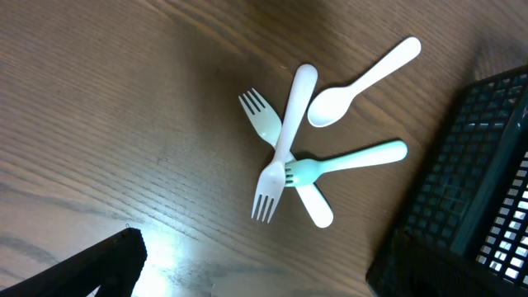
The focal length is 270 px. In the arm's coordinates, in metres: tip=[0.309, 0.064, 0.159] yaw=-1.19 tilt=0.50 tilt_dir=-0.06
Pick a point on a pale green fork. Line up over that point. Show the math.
Pale green fork: pixel (263, 124)
Spot straight below the gripper: (224, 181)
Offset right in the image ~ 0.036 m
Offset up in the image ~ 0.056 m
Image right, in the arm's axes = (cos(yaw), sin(yaw)) = (cos(-1.19), sin(-1.19)) = (0.372, -0.928)
Image up, in the arm's axes = (-sin(yaw), cos(yaw)) = (0.928, 0.372)
Move = offset right * image right + offset up * image up = 0.036 * (0.372, -0.928) + 0.056 * (0.928, 0.372) = (0.065, -0.013) m
Target = tip + move = (0.309, 0.064) + (0.065, -0.013) = (0.374, 0.051) m
Length of the move = sqrt(0.065**2 + (-0.013)**2) = 0.066 m
Lined up before the move (within 0.02 m)? 0.066 >= 0.02, so no
